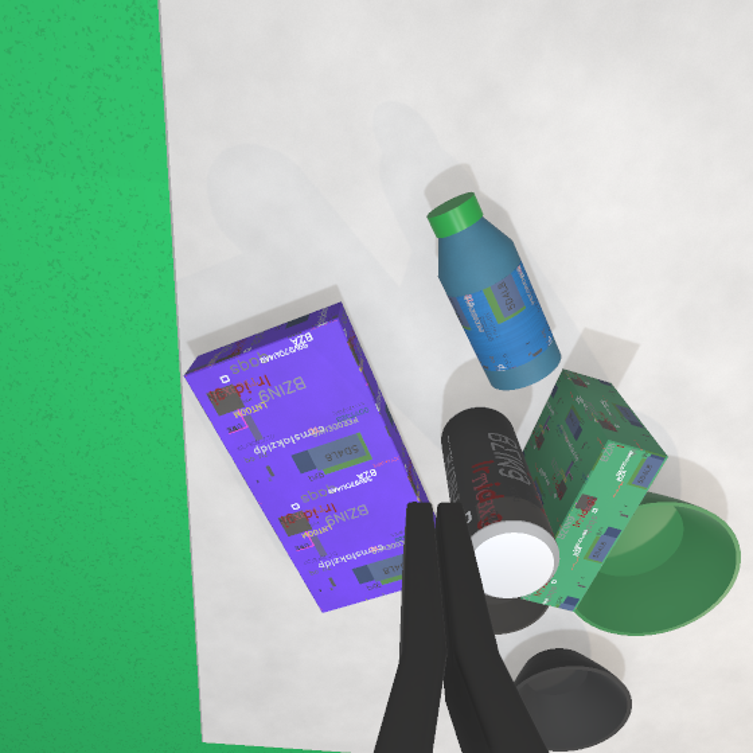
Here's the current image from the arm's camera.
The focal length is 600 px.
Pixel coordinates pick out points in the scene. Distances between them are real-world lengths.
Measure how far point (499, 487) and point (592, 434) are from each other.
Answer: 6.4 cm.
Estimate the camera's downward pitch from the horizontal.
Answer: 65 degrees.
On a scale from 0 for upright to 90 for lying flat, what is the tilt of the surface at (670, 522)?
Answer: 90 degrees.
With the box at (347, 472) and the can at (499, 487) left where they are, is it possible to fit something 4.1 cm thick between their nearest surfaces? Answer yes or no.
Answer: No.
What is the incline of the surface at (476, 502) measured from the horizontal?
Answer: 90 degrees.
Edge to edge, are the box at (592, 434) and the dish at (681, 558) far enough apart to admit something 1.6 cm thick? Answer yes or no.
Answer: No.
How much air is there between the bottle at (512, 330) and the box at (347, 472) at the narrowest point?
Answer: 6.5 cm.
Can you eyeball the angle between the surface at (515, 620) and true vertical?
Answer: 20 degrees.
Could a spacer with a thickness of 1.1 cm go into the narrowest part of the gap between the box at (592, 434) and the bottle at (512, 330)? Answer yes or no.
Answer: Yes.
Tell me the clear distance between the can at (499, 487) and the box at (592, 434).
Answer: 1.0 cm.
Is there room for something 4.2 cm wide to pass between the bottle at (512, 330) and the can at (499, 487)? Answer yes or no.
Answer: No.
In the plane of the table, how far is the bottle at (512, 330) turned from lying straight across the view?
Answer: 63 degrees.
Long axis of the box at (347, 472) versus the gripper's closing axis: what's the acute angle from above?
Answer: 67 degrees.
